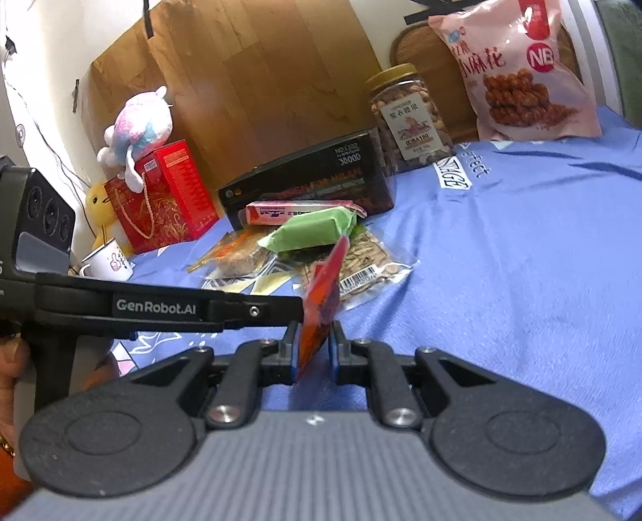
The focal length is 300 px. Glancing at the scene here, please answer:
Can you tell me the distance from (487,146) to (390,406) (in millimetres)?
391

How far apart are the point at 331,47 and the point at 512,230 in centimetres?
42.7

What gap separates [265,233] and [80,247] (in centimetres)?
76.6

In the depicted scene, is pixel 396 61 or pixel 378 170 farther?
pixel 396 61

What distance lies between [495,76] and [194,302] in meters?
0.440

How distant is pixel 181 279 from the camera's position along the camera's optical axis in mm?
372

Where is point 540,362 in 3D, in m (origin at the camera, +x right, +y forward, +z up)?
(0.106, 0.103, -0.049)

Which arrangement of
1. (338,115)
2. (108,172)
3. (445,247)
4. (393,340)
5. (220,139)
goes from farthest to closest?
(108,172), (220,139), (338,115), (445,247), (393,340)

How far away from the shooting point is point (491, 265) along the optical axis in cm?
16.8

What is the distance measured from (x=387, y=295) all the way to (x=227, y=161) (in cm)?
51.6

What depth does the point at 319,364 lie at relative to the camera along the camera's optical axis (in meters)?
0.152

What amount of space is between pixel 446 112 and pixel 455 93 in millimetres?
37

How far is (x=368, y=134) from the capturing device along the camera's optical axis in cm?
28.2

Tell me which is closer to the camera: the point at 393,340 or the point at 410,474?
the point at 410,474

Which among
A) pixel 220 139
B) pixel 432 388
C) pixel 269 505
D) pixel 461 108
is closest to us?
pixel 269 505

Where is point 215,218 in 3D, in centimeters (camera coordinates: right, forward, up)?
(-20.8, 62.2, 8.5)

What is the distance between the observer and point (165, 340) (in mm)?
251

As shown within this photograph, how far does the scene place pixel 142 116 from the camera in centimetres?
45.6

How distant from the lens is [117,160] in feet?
1.593

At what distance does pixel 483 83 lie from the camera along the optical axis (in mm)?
326

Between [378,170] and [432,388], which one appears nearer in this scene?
[432,388]

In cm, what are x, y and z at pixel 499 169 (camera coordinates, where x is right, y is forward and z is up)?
(20.2, 26.8, 9.5)

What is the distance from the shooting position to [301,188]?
1.066ft
